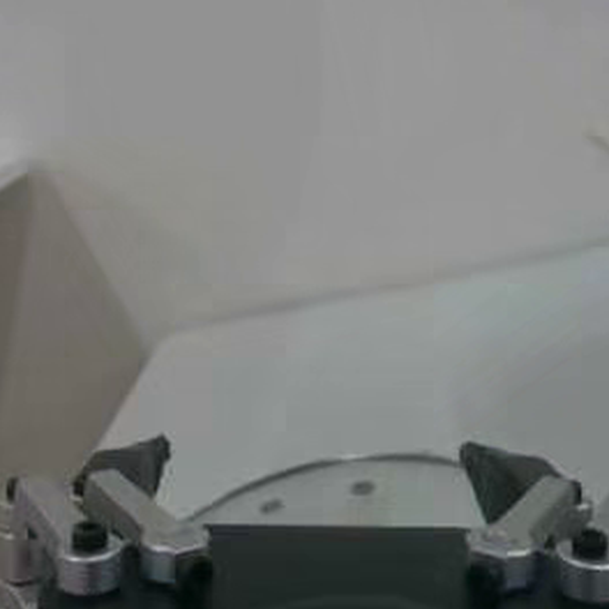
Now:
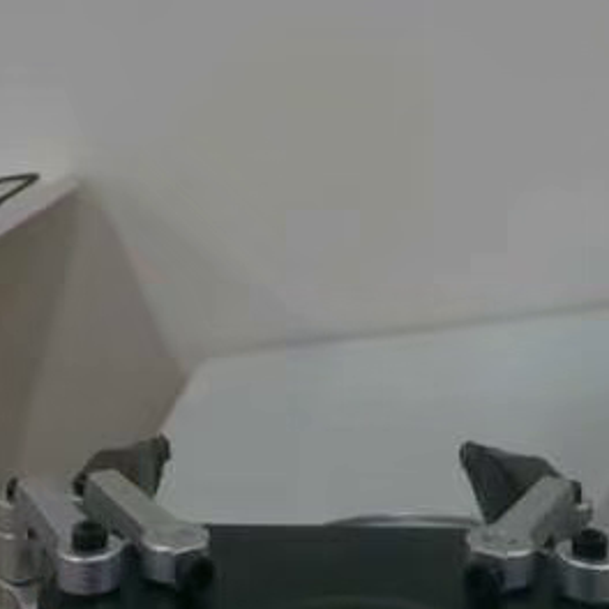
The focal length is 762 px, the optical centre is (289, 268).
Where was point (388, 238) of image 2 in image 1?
[336, 202]
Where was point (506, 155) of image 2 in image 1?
[443, 114]
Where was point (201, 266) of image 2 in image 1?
[156, 241]
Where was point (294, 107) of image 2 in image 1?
[235, 79]
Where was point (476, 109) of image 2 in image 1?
[411, 71]
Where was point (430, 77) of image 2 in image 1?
[365, 42]
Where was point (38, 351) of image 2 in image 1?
[1, 337]
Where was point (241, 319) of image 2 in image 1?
[198, 291]
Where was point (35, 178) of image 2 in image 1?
out of view
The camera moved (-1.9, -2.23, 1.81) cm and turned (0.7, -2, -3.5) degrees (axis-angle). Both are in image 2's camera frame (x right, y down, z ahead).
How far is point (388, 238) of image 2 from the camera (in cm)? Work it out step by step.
Match in image 1: (336, 202)
Lens distortion: small
With the camera's turn undone = (336, 202) rotated by (-0.7, 2, 3.5) degrees = (366, 215)
Parallax in y = 215 − 238 = -23 px
Pixels from centre = 215 − 268 = -53 px
Depth = (focal length × move down − pixels from centre × move ahead) ÷ parallax = (762 × (-2.23) − (-53) × 1.81) ÷ (-23) = (-1699.26 − (-95.93)) ÷ (-23) = -1603.33 ÷ (-23) = 69.7 cm
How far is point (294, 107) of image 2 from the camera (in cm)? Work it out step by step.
Match in image 1: (235, 79)
Lens distortion: small
With the camera's turn undone = (235, 79) rotated by (-0.7, 2, 3.5) degrees = (273, 87)
Parallax in x = 273 − 294 = -21 px
Pixels from centre = 273 − 289 = -16 px
Depth = (focal length × move right − pixels from centre × move ahead) ÷ parallax = (762 × (-1.9) − (-16) × 1.81) ÷ (-21) = (-1447.8 − (-28.96)) ÷ (-21) = -1418.84 ÷ (-21) = 67.6 cm
